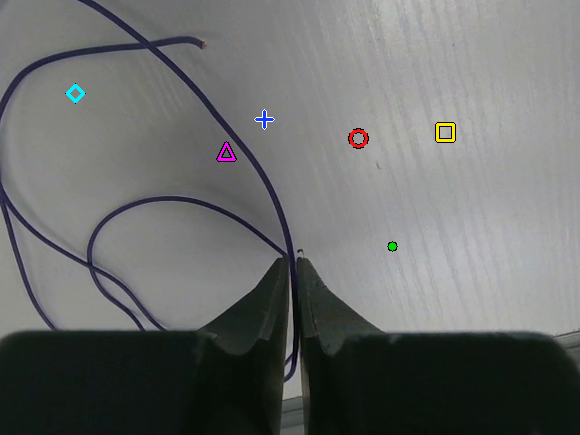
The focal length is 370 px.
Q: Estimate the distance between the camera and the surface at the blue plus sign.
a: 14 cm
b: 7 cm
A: a
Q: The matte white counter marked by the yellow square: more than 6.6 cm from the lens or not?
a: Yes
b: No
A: a
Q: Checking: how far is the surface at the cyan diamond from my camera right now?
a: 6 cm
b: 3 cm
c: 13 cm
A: c
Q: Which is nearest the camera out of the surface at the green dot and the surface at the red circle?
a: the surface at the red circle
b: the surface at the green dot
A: a
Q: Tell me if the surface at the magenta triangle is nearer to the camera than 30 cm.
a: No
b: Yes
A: b
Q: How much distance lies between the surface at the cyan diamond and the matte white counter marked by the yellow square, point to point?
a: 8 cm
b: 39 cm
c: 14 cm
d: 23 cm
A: c
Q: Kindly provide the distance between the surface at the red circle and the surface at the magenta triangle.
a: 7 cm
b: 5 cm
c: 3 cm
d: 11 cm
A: b
